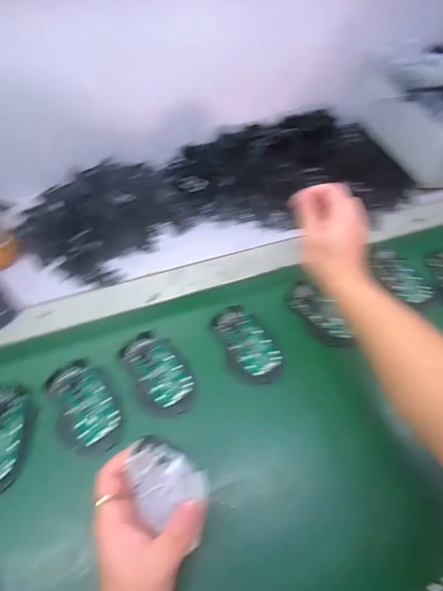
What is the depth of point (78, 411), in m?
0.398
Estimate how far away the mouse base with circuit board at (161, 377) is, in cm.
43.0
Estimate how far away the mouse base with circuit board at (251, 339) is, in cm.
45.4
